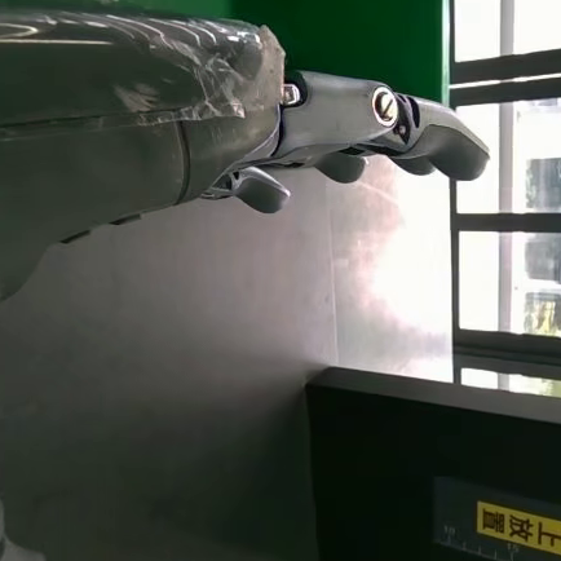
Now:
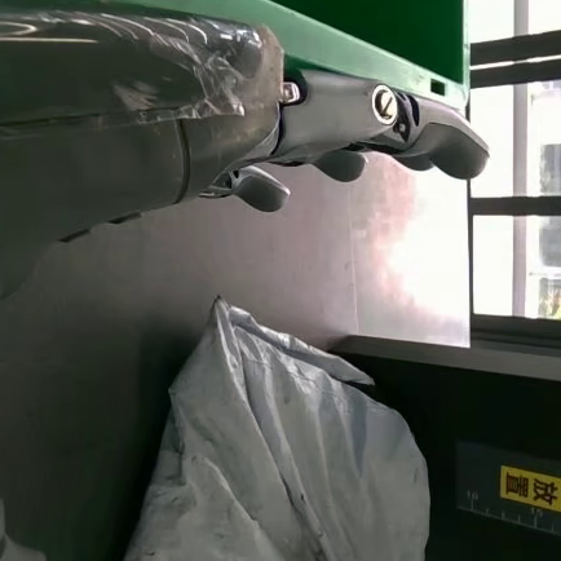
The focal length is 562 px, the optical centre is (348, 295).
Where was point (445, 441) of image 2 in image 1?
[423, 475]
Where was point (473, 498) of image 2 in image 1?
[450, 533]
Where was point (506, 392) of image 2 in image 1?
[482, 428]
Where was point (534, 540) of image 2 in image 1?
out of view
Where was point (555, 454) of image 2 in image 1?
[531, 491]
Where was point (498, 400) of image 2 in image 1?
[475, 436]
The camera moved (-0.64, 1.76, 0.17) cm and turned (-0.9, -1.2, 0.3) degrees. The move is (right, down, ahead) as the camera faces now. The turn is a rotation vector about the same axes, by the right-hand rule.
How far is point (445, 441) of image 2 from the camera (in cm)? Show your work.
Match in image 1: (423, 475)
Lens distortion: small
Corrected for the turn = (423, 475) rotated by (0.9, 1.2, -0.3) degrees = (436, 465)
Shift in y = 465 − 441 = 24 px
Pixels from centre = 465 − 295 = 170 px
Depth = (focal length × move down − pixels from centre × move ahead) ÷ shift = (562 × 1.76 − 170 × 0.17) ÷ 24 = (989.12 − 28.9) ÷ 24 = 960.22 ÷ 24 = 40.0 cm
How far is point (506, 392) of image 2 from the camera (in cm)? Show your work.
Match in image 1: (482, 428)
Lens distortion: small
Corrected for the turn = (482, 428) rotated by (0.9, 1.2, -0.3) degrees = (495, 419)
Shift in y = 419 − 392 = 27 px
Pixels from centre = 419 − 295 = 124 px
Depth = (focal length × move down − pixels from centre × move ahead) ÷ shift = (562 × 1.76 − 124 × 0.17) ÷ 27 = (989.12 − 21.08) ÷ 27 = 968.04 ÷ 27 = 35.9 cm
